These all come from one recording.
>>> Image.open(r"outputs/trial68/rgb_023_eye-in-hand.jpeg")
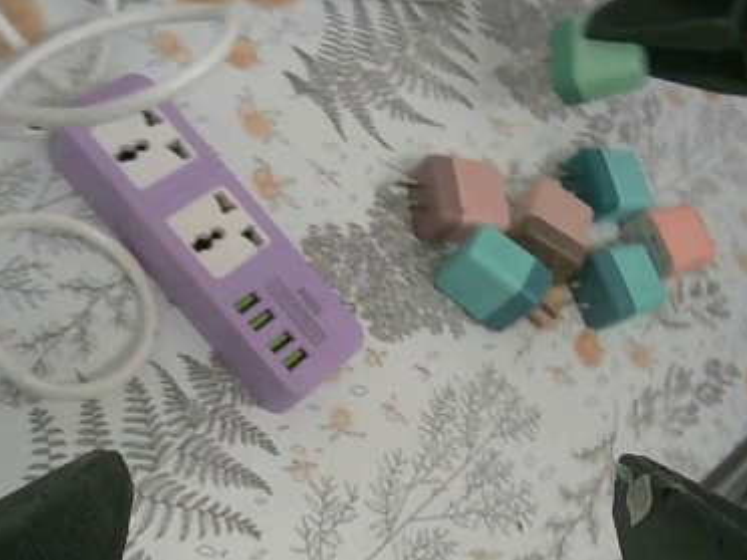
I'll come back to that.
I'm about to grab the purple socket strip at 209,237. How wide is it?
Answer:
57 millimetres wide.
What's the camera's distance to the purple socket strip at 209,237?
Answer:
Looks like 337 millimetres.
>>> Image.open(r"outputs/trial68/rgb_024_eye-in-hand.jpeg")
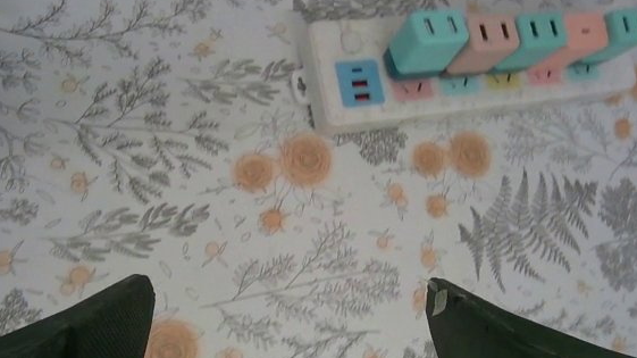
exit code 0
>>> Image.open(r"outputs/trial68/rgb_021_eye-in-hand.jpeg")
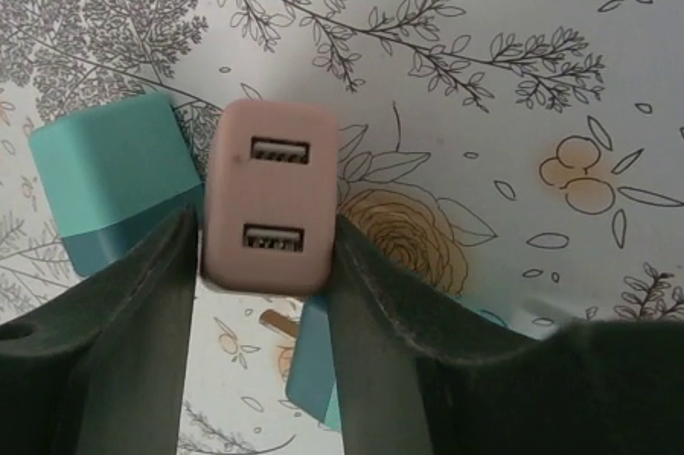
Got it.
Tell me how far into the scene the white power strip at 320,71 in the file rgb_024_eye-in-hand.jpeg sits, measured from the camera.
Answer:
The camera is 318 millimetres from the white power strip at 320,71 in the file rgb_024_eye-in-hand.jpeg.
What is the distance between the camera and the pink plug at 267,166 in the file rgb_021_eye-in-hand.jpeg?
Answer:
I'd estimate 125 millimetres.
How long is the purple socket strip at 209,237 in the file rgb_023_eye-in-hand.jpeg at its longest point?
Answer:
Roughly 144 millimetres at its longest.
